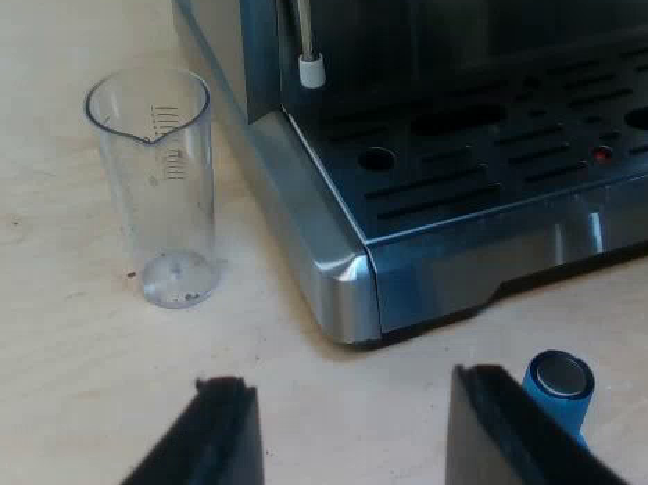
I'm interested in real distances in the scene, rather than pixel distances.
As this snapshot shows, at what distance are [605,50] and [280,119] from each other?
202mm

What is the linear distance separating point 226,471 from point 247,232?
1.216 feet

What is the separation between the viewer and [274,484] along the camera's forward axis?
0.360 m

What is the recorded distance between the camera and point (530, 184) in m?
0.414

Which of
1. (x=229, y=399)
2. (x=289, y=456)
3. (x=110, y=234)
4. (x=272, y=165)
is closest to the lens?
(x=229, y=399)

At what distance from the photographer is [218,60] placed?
494 millimetres

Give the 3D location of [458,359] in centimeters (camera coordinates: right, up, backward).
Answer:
(6.5, -5.7, -40.7)

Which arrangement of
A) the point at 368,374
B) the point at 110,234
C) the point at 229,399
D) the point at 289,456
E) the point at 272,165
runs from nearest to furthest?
the point at 229,399 → the point at 289,456 → the point at 368,374 → the point at 272,165 → the point at 110,234

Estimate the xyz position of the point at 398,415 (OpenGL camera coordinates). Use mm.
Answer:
(34, -79, -385)

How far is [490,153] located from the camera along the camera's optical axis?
1.415ft

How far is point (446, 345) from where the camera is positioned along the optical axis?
41.4 cm

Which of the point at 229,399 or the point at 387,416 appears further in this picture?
the point at 387,416

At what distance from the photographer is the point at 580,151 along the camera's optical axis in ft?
1.420

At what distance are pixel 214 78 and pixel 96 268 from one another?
0.136 m

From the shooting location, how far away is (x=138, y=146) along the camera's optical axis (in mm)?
347

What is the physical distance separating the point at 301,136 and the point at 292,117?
17 mm

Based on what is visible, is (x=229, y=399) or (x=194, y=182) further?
(x=194, y=182)

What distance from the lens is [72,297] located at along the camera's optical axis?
17.08 inches

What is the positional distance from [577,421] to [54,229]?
0.297 metres

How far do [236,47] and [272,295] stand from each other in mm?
132

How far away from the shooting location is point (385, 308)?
0.388 m

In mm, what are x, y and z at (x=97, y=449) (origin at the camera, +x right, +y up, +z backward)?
(-99, -91, -372)

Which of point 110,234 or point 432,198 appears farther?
point 110,234
